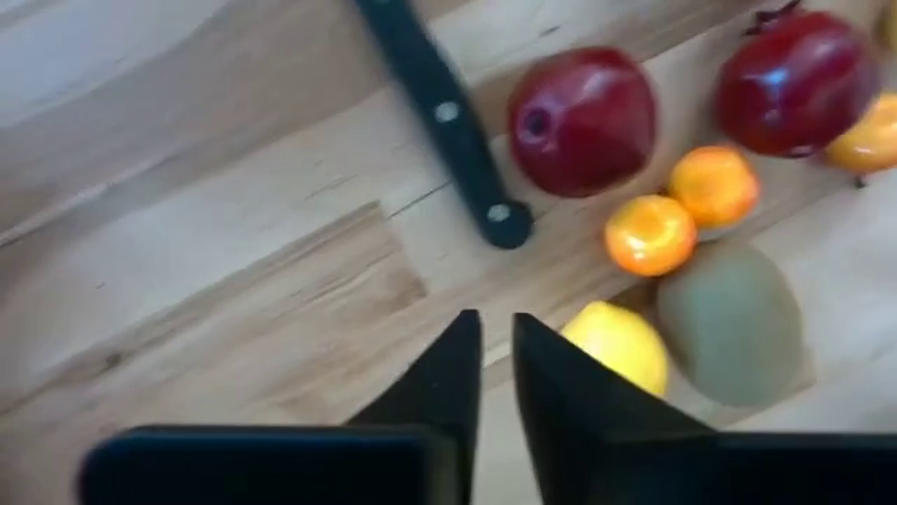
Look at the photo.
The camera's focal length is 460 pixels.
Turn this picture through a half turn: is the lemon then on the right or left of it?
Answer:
left
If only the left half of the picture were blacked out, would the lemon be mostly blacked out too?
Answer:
no
